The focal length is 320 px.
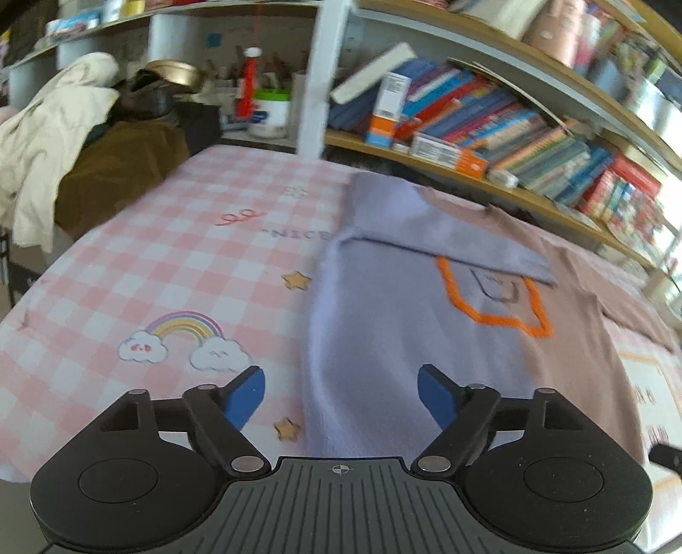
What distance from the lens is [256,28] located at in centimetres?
59.6

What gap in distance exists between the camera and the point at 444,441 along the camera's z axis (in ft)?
0.224

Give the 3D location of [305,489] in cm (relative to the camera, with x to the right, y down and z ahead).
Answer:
(-0.7, 3.7, 5.3)

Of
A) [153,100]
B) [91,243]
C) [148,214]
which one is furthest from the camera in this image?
[153,100]

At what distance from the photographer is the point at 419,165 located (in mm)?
546

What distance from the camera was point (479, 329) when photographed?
10.95 inches

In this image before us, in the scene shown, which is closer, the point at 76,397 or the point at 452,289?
the point at 76,397

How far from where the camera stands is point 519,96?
1.527 feet

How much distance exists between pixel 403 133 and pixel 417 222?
0.887ft

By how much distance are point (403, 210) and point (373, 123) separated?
0.739 feet

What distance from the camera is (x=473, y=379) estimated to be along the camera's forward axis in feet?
0.765

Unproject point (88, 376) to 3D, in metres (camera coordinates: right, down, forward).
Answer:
(-0.186, 0.060, 0.173)

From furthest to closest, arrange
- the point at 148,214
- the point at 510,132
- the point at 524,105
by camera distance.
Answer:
the point at 510,132
the point at 524,105
the point at 148,214

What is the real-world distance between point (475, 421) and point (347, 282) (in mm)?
230

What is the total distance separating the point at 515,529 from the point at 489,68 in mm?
841

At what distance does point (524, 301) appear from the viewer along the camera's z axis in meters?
0.330

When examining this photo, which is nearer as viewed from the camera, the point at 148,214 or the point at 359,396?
the point at 359,396

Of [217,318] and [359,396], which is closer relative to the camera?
[359,396]

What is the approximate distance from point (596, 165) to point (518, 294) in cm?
50.3

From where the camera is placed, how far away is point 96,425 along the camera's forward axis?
65 millimetres

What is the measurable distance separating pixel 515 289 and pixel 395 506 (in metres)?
0.359

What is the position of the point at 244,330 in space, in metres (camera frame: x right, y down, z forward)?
(-0.076, 0.028, 0.238)

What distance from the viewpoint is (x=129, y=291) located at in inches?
9.44
